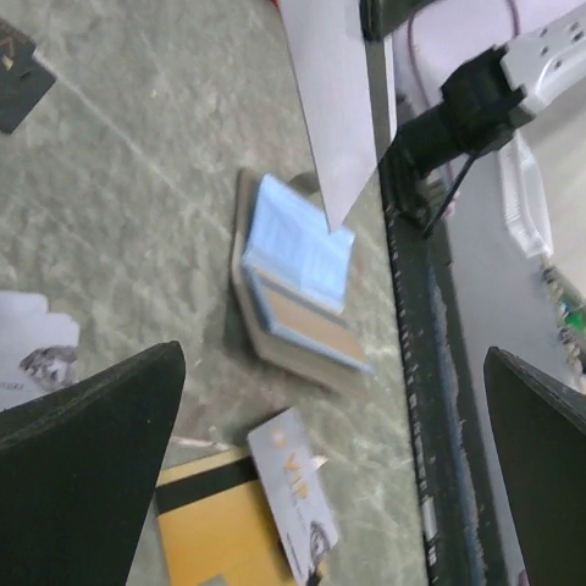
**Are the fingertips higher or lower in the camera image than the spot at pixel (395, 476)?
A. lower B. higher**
B

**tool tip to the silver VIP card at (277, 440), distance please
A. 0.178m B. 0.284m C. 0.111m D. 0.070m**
A

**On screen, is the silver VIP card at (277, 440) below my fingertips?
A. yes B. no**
A

